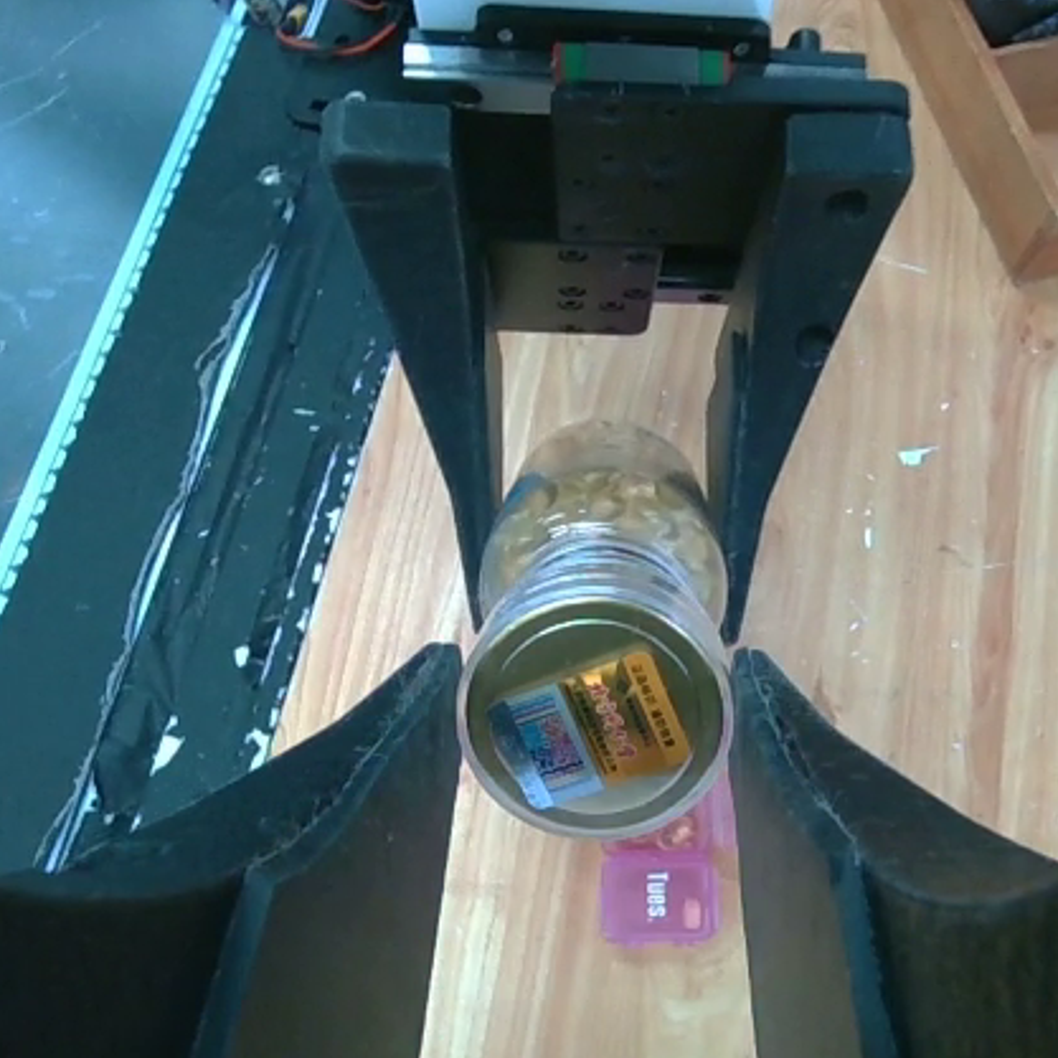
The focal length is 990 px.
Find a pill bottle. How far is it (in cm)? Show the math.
Pixel: (592, 711)
Opposite edges: (484, 610), (727, 653)
Size in the image = √((727 − 484)² + (653 − 610)²) = 247 px
Physical size ≈ 3.6 cm
Distance = focal length × physical size / size in the image = 990 × 3.6 / 247 = 14.4 cm
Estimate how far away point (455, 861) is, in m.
0.358
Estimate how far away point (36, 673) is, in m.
0.373
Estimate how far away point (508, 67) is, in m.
0.165
